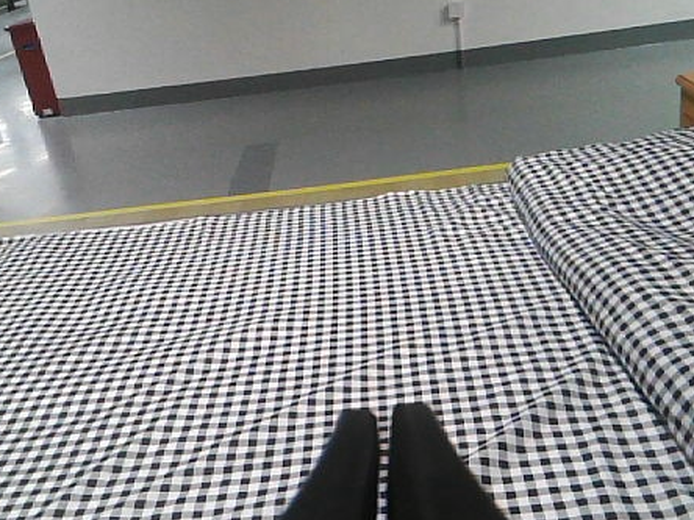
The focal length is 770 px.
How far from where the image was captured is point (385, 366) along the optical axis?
963 mm

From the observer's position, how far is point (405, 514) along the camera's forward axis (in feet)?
0.299

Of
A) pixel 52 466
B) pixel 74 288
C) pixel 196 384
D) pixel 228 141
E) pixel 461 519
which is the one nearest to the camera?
pixel 461 519

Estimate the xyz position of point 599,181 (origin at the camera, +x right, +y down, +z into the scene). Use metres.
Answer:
(0.412, -0.128, 1.251)

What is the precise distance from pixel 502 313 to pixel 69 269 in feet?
2.572

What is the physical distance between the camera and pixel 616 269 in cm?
96.9

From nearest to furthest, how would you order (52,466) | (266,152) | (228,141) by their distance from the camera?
(52,466) → (266,152) → (228,141)

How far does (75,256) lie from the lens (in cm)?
144.0

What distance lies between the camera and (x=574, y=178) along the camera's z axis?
1283 mm

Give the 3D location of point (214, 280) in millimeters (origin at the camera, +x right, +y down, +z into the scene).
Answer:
(-213, 33, 1265)

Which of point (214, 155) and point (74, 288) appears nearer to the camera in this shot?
point (74, 288)

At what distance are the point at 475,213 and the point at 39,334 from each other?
73.5cm

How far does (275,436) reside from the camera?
0.865 m

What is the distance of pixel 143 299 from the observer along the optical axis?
1231mm

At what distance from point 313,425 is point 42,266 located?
763 mm

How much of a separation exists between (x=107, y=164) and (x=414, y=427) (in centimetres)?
404.7

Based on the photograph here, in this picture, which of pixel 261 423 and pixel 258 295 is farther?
pixel 258 295

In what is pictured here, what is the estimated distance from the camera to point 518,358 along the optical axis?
93.3cm

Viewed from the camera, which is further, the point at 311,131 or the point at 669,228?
the point at 311,131

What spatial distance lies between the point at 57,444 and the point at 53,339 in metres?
0.275

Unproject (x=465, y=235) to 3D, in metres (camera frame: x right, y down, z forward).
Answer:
(0.198, -0.042, 1.288)

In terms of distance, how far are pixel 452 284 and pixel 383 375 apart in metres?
0.242

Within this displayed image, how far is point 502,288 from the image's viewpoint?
3.609 feet
